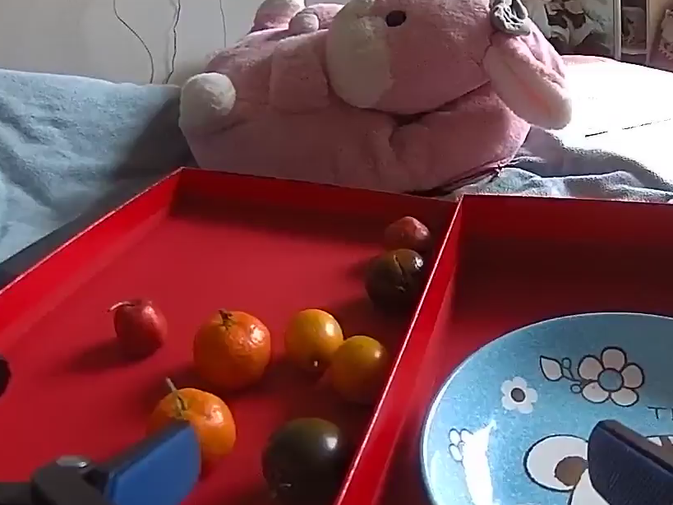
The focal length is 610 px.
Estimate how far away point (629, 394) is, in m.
0.31
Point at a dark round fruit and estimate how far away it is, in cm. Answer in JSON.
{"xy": [304, 460], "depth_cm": 22.6}
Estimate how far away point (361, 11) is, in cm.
54.9
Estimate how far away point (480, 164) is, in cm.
59.8
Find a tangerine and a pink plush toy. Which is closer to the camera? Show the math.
Tangerine: pixel (231, 348), depth ~ 29.2 cm
Pink plush toy: pixel (400, 88), depth ~ 55.1 cm
Compare the depths: 29.2 < 55.1
Closer: tangerine
